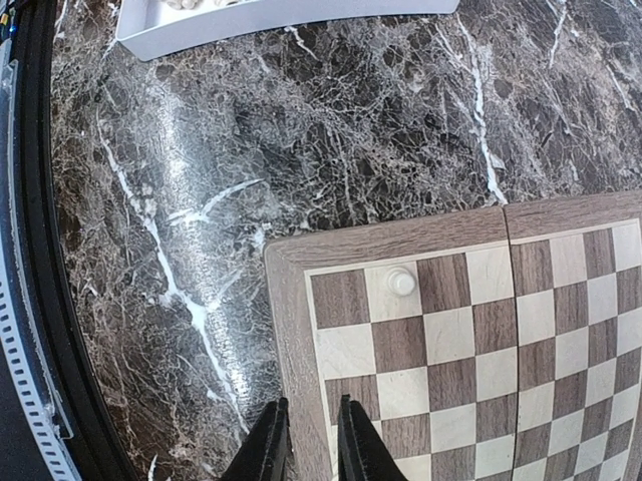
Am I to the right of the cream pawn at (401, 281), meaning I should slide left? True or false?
false
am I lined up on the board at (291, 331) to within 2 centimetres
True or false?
false
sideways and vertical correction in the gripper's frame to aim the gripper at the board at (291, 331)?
left by 1.2 centimetres, then down by 4.0 centimetres
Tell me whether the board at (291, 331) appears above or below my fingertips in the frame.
above
